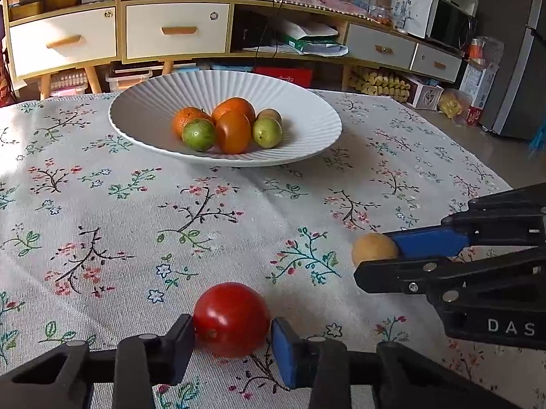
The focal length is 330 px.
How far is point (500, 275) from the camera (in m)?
0.10
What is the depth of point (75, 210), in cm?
21.5
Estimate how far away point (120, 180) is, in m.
0.25
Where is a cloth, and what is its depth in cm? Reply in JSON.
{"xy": [36, 230], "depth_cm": 19.9}
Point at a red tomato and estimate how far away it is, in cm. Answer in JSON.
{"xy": [231, 316], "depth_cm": 13.8}
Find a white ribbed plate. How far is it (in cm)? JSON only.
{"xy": [142, 112], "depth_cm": 28.3}
